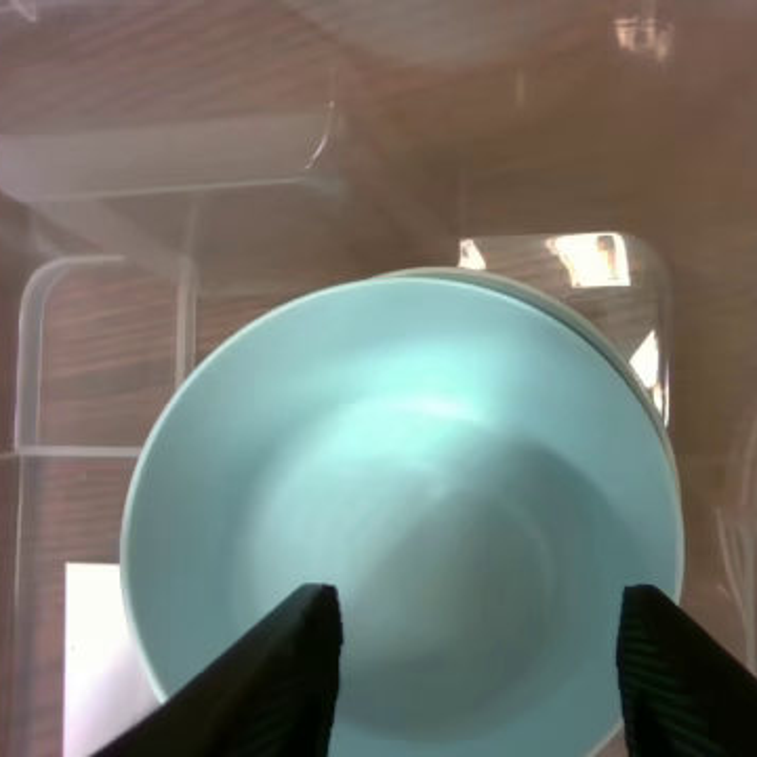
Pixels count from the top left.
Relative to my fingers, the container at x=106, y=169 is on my left.
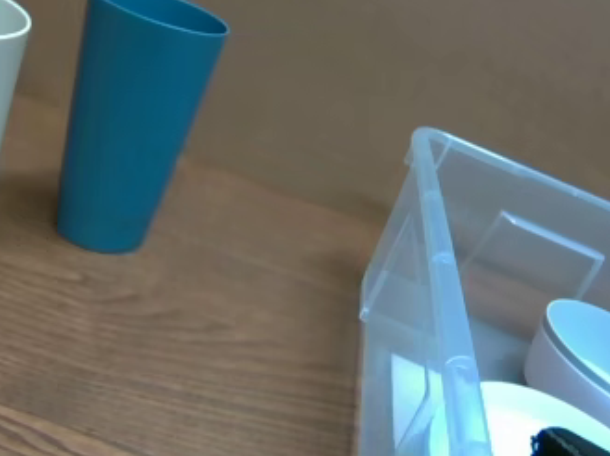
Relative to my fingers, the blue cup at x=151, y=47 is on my left.
